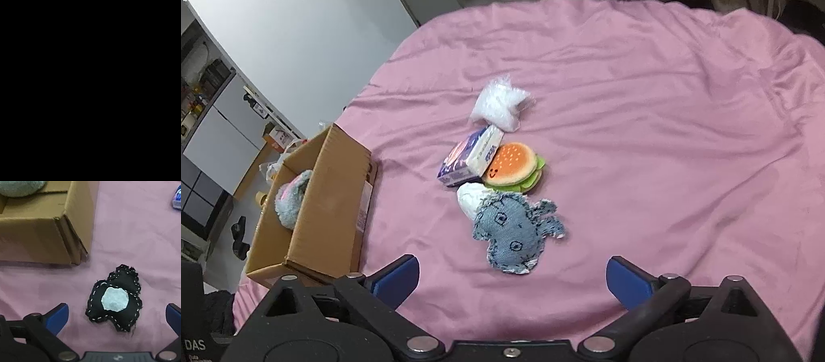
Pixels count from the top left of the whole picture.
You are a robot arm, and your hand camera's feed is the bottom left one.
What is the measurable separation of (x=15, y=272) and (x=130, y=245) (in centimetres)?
14.7

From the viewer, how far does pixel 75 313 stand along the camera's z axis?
17.9 cm

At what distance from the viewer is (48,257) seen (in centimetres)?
17.2

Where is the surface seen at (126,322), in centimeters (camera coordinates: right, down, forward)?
(3.4, 5.0, 16.0)

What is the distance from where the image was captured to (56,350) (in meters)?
0.066

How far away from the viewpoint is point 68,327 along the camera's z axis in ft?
0.570

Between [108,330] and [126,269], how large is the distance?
6.6cm

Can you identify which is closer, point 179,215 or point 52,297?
point 52,297

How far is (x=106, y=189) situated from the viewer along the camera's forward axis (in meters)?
0.241

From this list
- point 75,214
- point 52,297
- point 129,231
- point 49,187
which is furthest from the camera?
point 49,187

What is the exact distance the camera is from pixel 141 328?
6.61 inches

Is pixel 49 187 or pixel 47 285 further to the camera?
pixel 49 187

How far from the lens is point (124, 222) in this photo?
217 mm

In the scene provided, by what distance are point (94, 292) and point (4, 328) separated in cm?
10.8

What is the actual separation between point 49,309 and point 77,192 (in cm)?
12.2

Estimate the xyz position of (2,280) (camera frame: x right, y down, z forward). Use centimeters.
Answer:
(-11.5, 1.2, 20.3)

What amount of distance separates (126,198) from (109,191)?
28mm

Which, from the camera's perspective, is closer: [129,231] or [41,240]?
[41,240]

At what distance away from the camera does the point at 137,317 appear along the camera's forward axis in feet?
0.540

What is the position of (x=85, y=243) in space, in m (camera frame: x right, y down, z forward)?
(-0.006, -0.028, 0.170)

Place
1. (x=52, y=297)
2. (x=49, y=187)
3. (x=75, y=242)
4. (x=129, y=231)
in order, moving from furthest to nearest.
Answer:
(x=49, y=187), (x=129, y=231), (x=52, y=297), (x=75, y=242)

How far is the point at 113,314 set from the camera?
16.1 centimetres

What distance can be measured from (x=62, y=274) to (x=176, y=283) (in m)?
0.131
